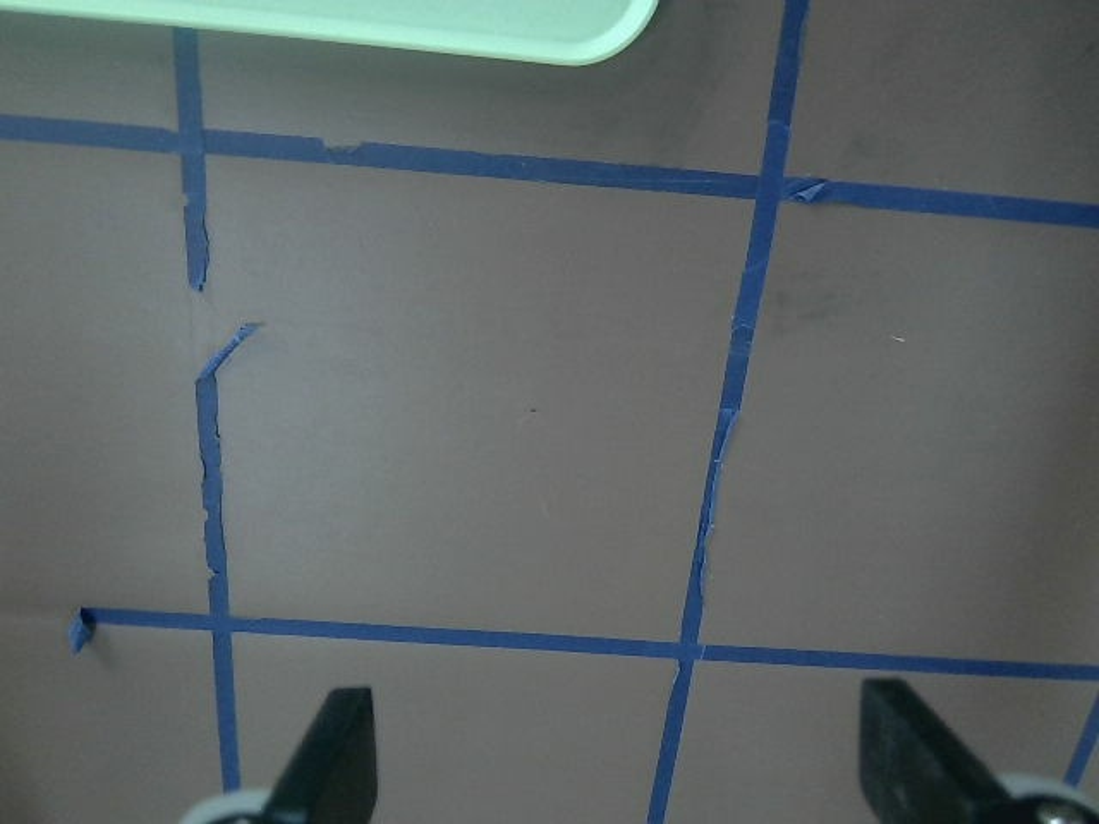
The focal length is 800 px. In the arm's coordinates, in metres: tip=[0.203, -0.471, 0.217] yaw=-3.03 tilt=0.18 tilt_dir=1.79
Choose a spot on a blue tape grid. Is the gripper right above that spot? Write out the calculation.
Blue tape grid: pixel (196, 141)
Where the gripper would land: (570, 404)
Gap right in the image: about -0.153 m
Gap up in the image: about 0.121 m
Image right, in the arm's axes = (cos(yaw), sin(yaw)) = (cos(-3.03), sin(-3.03)) = (-0.994, -0.111)
Image up, in the arm's axes = (-sin(yaw), cos(yaw)) = (0.111, -0.994)
Move = gap right * image right + gap up * image up = -0.153 * (-0.994, -0.111) + 0.121 * (0.111, -0.994) = (0.166, -0.103) m
New position = tip + move = (0.203, -0.471) + (0.166, -0.103) = (0.369, -0.574) m
Length of the move = sqrt(0.166^2 + (-0.103)^2) = 0.195 m
Lined up (within 0.02 m)? 0.195 >= 0.02, so no
